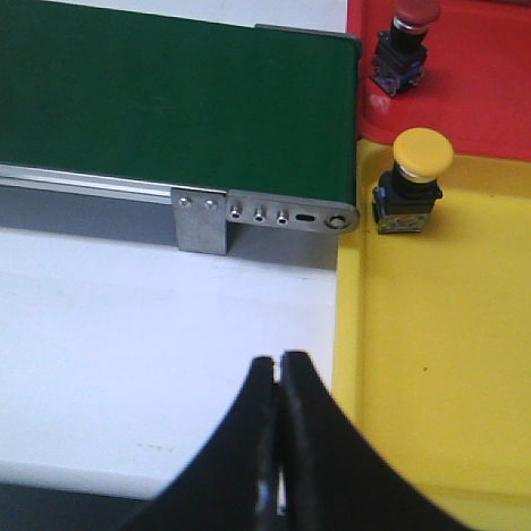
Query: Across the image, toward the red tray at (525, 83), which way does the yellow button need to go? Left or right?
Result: right
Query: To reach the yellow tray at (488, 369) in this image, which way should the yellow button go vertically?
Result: down
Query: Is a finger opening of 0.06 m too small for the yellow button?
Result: no
